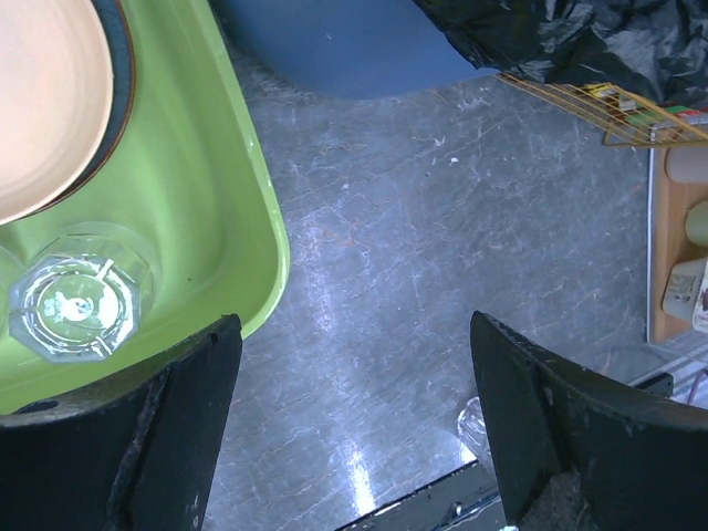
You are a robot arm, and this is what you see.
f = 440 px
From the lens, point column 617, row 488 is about 6cm away.
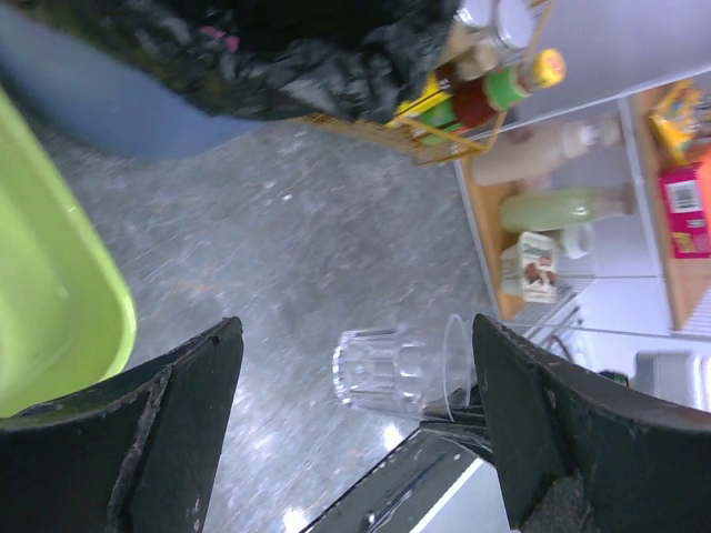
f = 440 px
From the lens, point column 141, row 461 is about 8cm away.
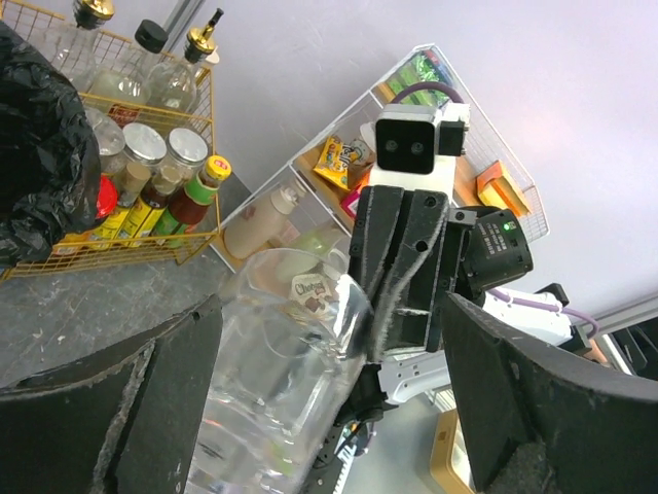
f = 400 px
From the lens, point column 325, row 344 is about 17cm away.
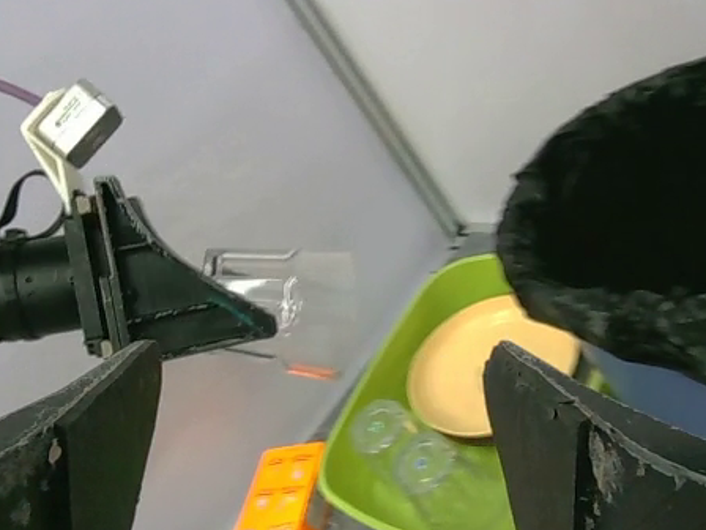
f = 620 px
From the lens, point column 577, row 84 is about 69cm away.
